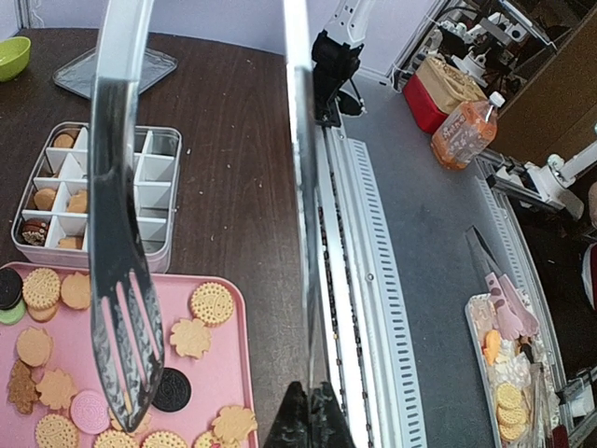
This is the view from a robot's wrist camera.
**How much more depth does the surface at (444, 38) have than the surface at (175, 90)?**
The depth of the surface at (444, 38) minus the depth of the surface at (175, 90) comes out to 0.563 m.

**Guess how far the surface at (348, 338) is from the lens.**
The camera sees the surface at (348, 338) at a depth of 0.373 m.

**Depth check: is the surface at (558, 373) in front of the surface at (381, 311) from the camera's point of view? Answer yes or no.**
No.

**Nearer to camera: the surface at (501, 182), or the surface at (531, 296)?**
Out of the surface at (501, 182) and the surface at (531, 296), closest to the camera is the surface at (531, 296).

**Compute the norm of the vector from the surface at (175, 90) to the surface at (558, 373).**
Taking depth into account, the surface at (175, 90) and the surface at (558, 373) are 0.957 m apart.

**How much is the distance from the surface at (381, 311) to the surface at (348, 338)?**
As the crow flies, the surface at (381, 311) to the surface at (348, 338) is 0.065 m.

